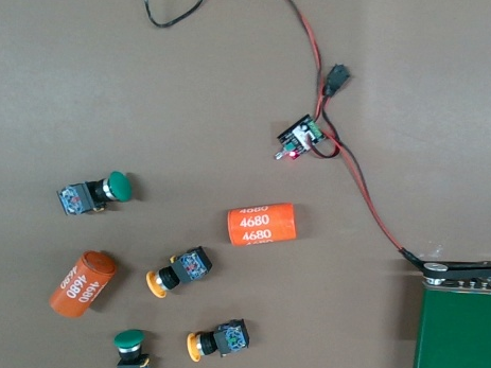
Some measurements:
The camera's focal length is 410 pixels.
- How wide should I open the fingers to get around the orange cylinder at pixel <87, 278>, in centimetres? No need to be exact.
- That'd be about 4cm.
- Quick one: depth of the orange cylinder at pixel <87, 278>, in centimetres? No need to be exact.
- About 51cm from the camera.
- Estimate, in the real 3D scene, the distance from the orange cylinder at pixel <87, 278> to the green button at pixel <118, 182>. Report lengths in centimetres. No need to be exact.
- Best guess: 13cm.
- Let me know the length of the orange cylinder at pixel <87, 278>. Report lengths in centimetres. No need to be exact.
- Estimated 9cm.
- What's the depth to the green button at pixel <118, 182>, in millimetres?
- It's about 505mm away.
